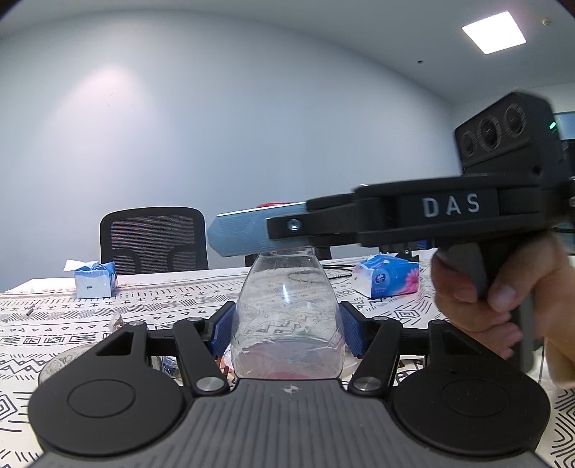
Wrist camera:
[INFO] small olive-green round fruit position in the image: no small olive-green round fruit in this image
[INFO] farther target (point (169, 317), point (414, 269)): point (414, 269)
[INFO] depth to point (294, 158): 201.3 cm
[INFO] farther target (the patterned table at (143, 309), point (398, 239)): the patterned table at (143, 309)
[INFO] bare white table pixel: not visible
